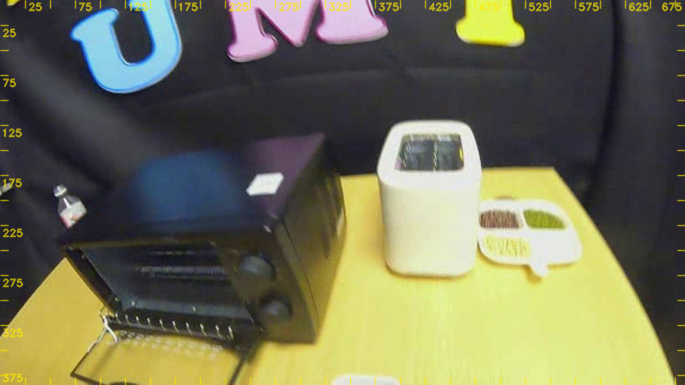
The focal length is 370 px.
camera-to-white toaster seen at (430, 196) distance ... 41.1 centimeters.
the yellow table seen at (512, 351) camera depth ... 33.0 centimeters.
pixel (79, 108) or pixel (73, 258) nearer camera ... Pixel (73, 258).
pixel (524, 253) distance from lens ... 45.7 centimeters.
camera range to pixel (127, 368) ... 39.2 centimeters.
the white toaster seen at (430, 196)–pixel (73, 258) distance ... 47.7 centimeters.
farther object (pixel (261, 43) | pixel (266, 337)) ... Pixel (261, 43).
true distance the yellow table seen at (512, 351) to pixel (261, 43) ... 82.1 centimeters.
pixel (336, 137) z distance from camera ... 88.0 centimeters.
